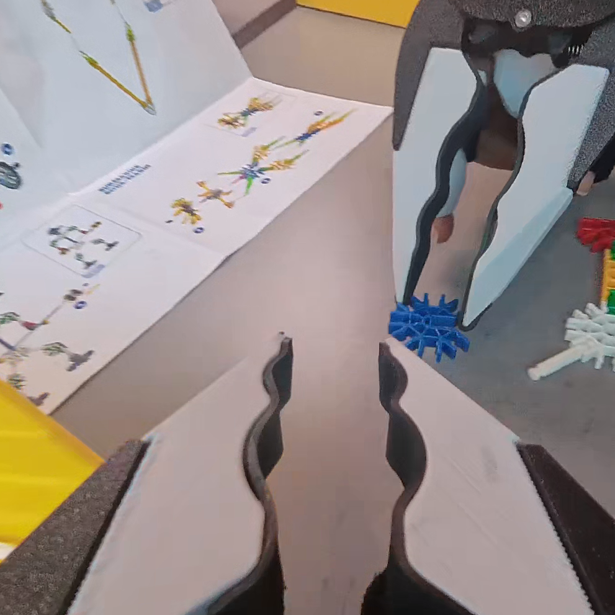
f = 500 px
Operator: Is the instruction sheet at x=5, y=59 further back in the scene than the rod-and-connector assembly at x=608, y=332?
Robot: yes
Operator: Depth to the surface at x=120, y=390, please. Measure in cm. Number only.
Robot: 25.4
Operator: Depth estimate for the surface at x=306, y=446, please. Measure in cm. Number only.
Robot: 21.2
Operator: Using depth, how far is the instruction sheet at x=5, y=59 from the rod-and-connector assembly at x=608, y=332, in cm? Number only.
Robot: 38.5
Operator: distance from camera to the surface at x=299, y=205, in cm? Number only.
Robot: 34.0
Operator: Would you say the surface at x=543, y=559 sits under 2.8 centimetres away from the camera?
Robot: no
